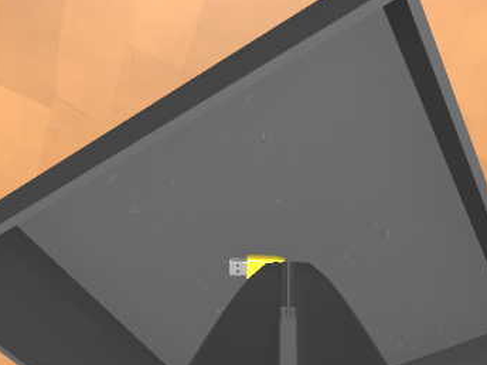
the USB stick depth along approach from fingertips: 9.7 centimetres
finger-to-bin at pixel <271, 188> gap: 10.9 centimetres
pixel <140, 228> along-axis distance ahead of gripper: 10.6 centimetres
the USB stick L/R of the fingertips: Left
